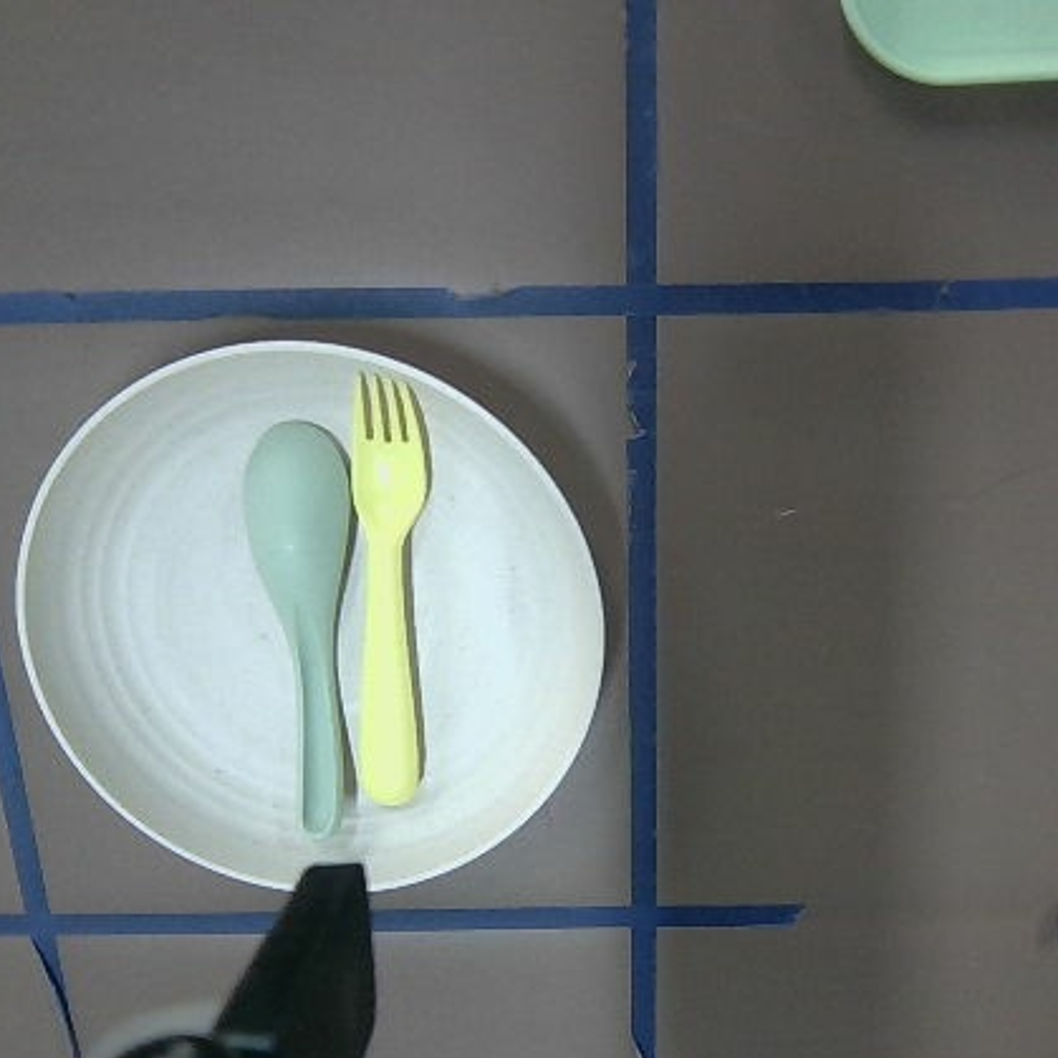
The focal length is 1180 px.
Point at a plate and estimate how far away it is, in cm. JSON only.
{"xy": [152, 642], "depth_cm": 42.5}
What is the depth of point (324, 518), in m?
0.405
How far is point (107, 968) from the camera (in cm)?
47.5
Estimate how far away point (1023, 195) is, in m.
0.382
